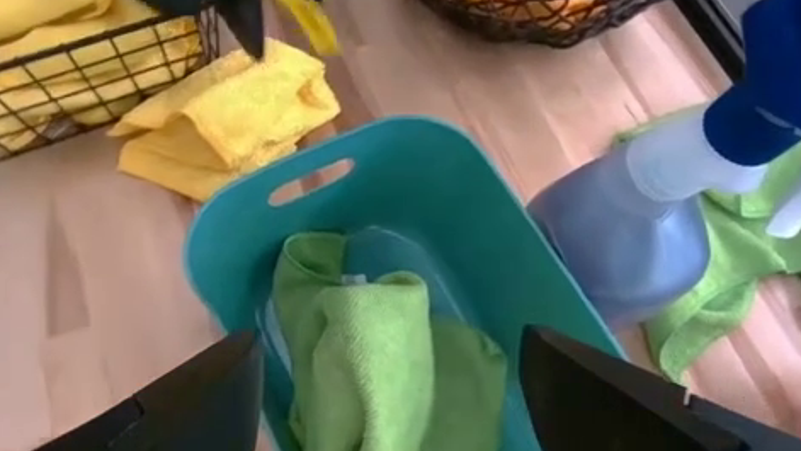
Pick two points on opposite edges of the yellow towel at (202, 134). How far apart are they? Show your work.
Actual size ≈ 17.5 cm
Edge pixels: (132, 174), (323, 67)
Size in pixels = √((323 - 132)² + (174 - 67)²) = 219 px
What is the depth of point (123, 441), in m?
0.063
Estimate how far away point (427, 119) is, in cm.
33.2
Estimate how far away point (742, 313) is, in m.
0.413
